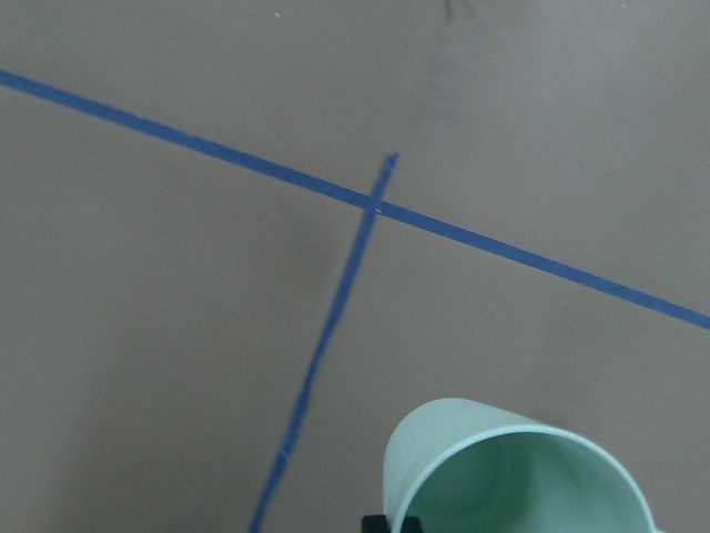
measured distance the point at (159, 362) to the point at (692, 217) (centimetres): 40.5
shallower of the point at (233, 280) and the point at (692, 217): point at (233, 280)
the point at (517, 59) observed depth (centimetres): 37.5
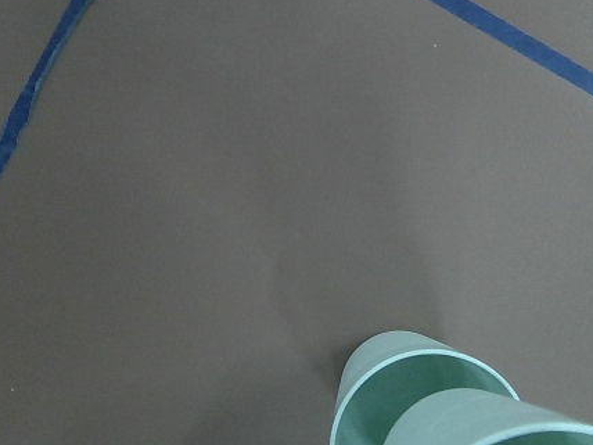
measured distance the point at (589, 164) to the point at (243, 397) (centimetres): 20.6
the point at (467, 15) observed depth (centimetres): 30.7
